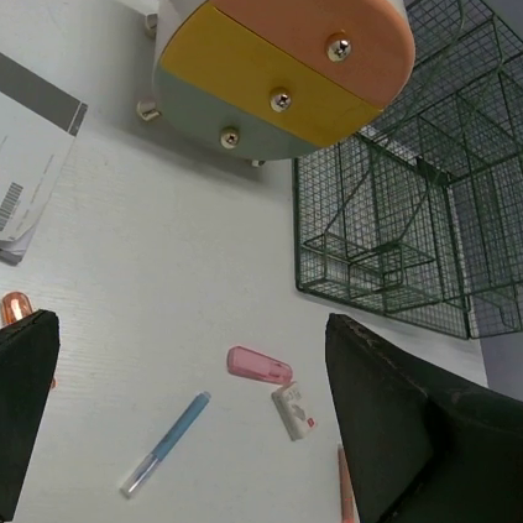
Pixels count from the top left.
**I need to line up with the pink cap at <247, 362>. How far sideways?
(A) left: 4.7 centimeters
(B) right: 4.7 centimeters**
B

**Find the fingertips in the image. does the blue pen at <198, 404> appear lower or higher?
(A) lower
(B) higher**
A

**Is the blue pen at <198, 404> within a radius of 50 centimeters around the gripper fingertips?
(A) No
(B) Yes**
B

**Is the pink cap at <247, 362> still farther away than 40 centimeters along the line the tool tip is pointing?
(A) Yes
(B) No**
B

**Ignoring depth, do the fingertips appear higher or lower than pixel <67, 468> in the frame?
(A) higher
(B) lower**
A

